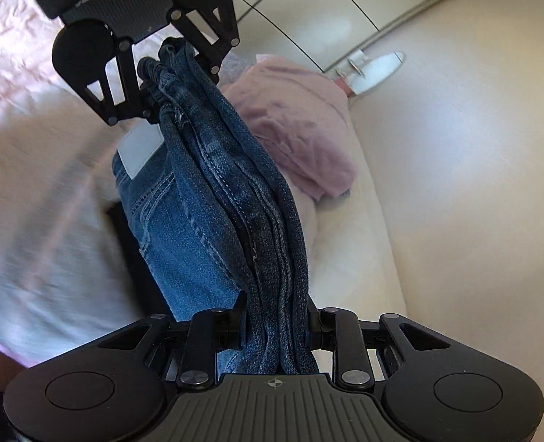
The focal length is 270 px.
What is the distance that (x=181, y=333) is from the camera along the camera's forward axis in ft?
0.276

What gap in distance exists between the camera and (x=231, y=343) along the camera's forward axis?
93 mm

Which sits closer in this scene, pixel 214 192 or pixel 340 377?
pixel 340 377

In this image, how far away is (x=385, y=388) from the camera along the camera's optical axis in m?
0.052

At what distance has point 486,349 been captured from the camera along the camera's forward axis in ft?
1.346

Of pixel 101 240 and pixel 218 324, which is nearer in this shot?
pixel 218 324

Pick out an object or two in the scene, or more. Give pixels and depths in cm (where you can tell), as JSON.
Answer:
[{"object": "crumpled pale pink garment", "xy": [301, 124], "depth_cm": 69.4}, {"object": "cream-coloured bed sheet", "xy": [349, 242]}, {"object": "blurred white cloth", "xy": [43, 213], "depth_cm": 30.7}, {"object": "pale glossy floor", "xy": [459, 161]}]

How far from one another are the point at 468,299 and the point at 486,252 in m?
0.131

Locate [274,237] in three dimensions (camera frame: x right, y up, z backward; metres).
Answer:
(0.001, -0.007, -0.110)

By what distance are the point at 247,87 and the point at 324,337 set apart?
71.7cm

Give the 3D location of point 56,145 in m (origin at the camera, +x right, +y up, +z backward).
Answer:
(-0.395, 0.143, -0.370)

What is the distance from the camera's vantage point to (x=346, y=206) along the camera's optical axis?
75.6 cm

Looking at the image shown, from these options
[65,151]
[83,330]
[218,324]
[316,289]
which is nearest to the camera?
[218,324]

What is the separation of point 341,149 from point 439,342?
2.352 feet

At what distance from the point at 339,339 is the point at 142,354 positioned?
0.059m

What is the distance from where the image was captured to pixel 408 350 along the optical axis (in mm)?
65

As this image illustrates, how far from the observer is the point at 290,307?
11.0cm

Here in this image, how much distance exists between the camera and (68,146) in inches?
15.36
